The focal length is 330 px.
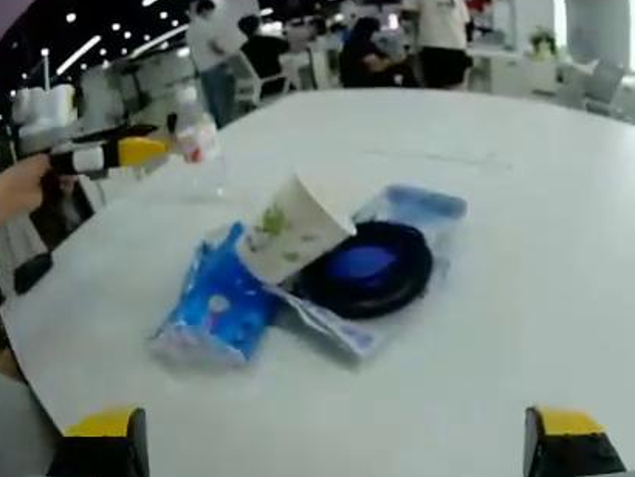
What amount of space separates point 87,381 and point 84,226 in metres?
0.435

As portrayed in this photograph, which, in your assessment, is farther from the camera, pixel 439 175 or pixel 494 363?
pixel 439 175

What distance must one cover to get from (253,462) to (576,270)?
1.070 feet

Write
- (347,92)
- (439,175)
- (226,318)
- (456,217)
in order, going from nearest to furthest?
(226,318)
(456,217)
(439,175)
(347,92)

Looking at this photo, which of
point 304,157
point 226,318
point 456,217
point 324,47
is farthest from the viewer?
point 324,47

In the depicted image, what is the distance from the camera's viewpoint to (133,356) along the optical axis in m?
0.257

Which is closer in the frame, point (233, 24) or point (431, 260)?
point (431, 260)

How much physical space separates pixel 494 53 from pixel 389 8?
3.684 ft

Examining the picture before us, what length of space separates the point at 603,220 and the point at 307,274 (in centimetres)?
37.4

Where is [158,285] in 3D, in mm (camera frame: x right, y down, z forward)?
(-180, 50, 339)

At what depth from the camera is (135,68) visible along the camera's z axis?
4546 millimetres

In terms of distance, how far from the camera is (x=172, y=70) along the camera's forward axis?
476.2 centimetres

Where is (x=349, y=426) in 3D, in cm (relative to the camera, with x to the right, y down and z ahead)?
(1.9, 11.8, 18.2)

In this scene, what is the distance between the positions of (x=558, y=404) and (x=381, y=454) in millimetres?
126

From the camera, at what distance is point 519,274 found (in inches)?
10.21

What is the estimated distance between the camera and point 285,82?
294.9 cm

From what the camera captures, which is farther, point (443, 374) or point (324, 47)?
point (324, 47)

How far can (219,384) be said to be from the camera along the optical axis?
223mm

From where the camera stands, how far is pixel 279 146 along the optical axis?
0.650m

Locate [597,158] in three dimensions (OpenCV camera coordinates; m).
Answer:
(0.527, -0.171, 0.446)

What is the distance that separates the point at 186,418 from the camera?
20.0 cm

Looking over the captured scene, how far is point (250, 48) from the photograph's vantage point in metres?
2.685

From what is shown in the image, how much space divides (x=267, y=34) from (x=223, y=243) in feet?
10.197
